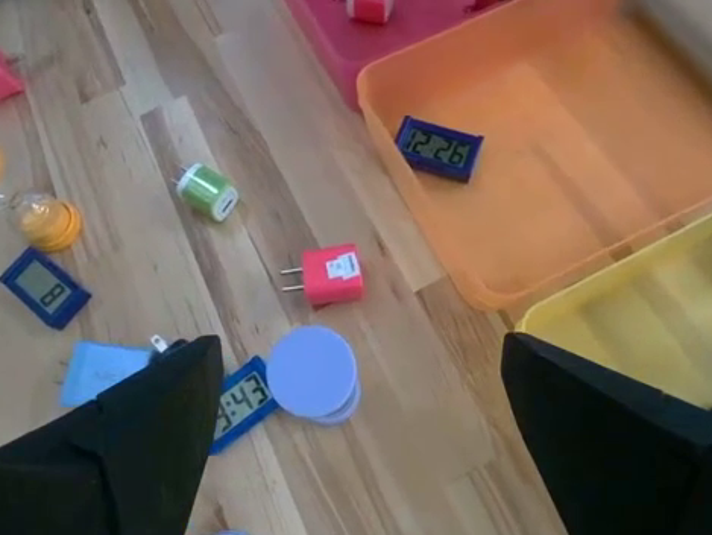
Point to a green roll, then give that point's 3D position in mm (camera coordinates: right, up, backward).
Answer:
[204, 192], at (-111, 55, -353)

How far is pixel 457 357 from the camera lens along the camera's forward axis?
1.095 ft

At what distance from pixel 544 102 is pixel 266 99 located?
0.227 m

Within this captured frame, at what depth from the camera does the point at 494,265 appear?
0.355m

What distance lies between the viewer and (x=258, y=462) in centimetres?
31.5

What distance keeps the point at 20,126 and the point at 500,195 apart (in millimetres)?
417

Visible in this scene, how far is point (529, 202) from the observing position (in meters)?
0.370

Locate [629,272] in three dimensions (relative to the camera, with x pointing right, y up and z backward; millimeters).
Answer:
(176, -3, -327)

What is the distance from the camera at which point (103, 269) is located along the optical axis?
367mm

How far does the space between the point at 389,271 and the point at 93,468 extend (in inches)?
12.12

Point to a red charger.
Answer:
(331, 275)

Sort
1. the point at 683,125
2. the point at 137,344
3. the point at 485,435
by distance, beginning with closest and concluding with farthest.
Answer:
the point at 485,435
the point at 137,344
the point at 683,125

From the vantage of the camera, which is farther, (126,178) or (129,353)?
(126,178)

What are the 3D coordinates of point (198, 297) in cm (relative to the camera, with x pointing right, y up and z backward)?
(-11.7, -2.2, -35.6)

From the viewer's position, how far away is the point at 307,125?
1.325 feet

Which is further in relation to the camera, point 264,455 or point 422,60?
point 422,60

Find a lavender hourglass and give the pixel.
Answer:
(315, 371)

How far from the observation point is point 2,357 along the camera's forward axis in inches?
13.62

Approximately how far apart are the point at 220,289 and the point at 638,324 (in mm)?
288

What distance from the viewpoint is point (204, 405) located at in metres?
0.091
